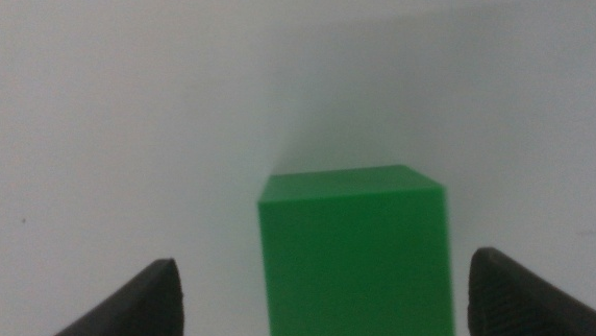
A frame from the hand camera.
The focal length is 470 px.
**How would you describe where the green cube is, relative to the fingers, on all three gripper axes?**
Right: 6 mm, up: 9 mm, forward: 18 mm

